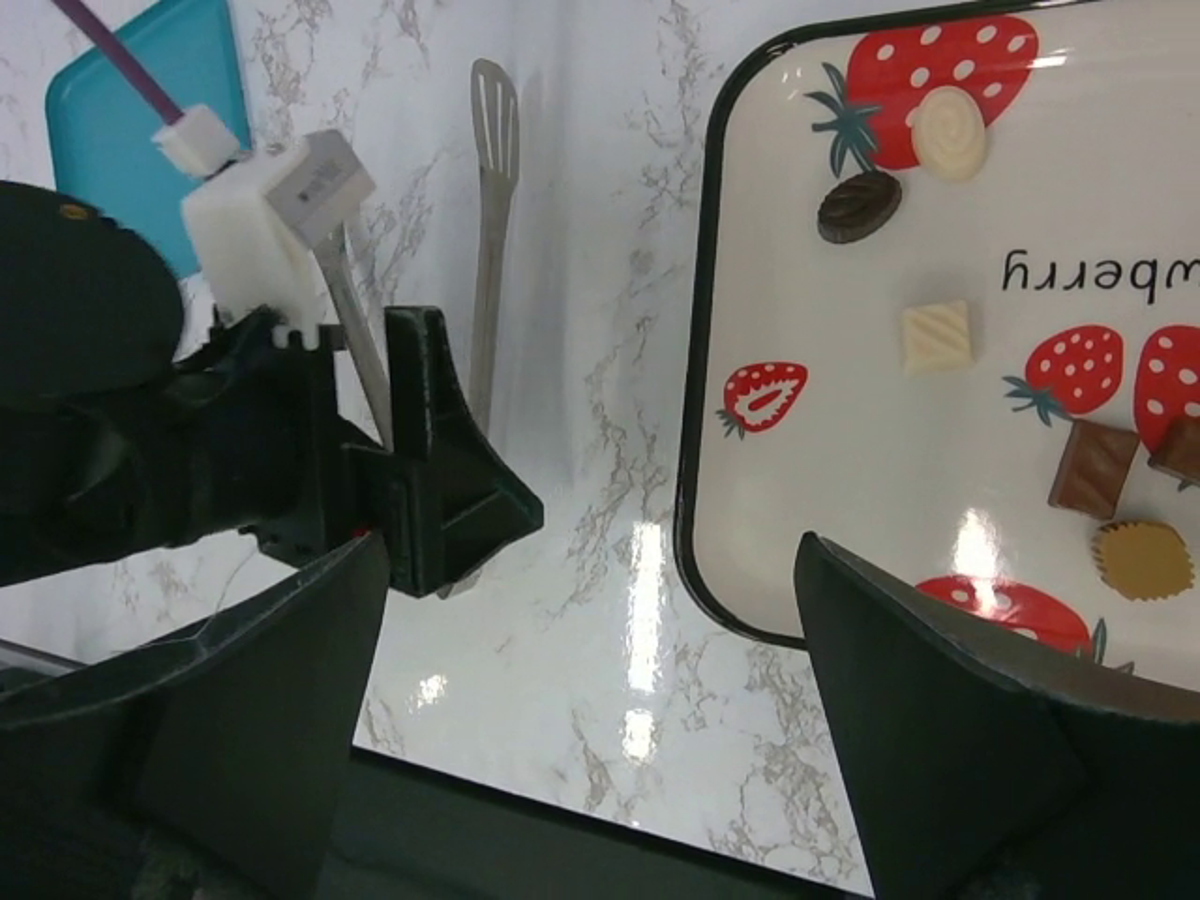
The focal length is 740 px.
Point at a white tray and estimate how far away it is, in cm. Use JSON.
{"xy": [844, 469], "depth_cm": 31.9}
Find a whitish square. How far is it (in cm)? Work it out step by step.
Pixel: (938, 336)
Edges: (932, 305), (939, 370)
Size in the image = sqrt((939 - 932)**2 + (370 - 305)**2) = 65 px
Physical size ~ 2.7 cm
Distance from the camera = focal length * physical size / size in the image = 740 * 2.7 / 65 = 30.7 cm
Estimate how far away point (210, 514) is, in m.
0.23
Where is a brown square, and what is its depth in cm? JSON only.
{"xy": [1094, 469], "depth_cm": 26.9}
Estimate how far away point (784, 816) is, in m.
0.33
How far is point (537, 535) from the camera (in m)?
0.39
